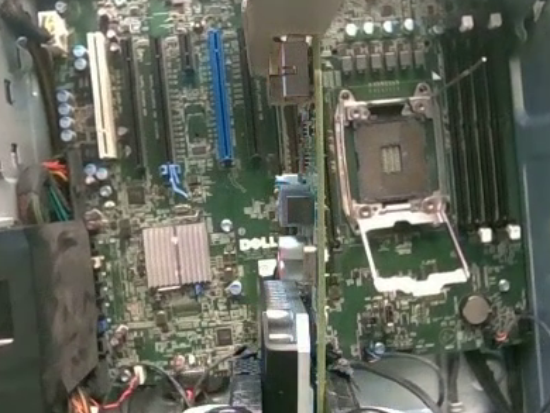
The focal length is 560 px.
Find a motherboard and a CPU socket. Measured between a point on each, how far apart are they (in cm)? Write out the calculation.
Motherboard: pixel (199, 198), depth ≈ 39.4 cm
CPU socket: pixel (391, 148), depth ≈ 39.5 cm
Gap in the image plane ≈ 14.0 cm
Depth gap = 39.5 - 39.4 = 0.1 cm
Total distance = sqrt(gap in the image plane^2 + depth gap^2) = sqrt(14.0^2 + 0.1^2) = 14.0 cm
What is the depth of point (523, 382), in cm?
41.3
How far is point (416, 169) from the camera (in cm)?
39.6
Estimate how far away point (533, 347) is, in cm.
39.7
